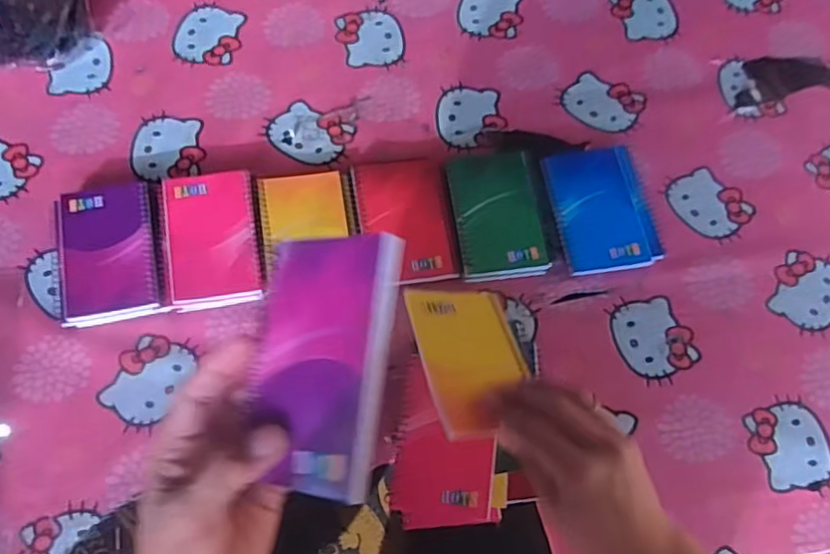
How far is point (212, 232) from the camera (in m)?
0.595
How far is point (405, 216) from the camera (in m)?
0.615
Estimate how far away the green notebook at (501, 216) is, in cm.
63.2
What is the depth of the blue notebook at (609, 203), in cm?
64.2
